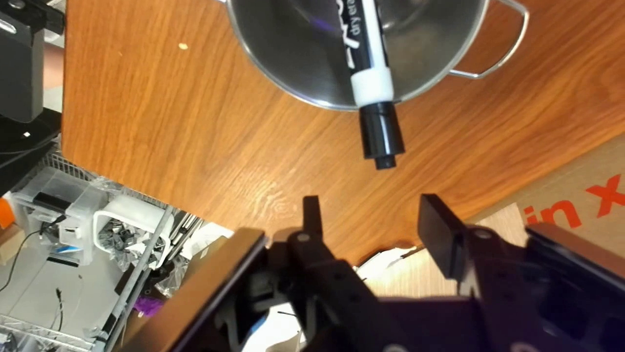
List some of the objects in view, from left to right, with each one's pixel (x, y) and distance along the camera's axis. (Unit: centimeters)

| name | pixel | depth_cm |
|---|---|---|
| metal wire shelf | [53, 159] | 144.4 |
| clear plastic container | [85, 199] | 142.5 |
| white plastic bin | [137, 213] | 144.3 |
| metal pot | [298, 44] | 19.6 |
| cardboard box | [585, 197] | 23.7 |

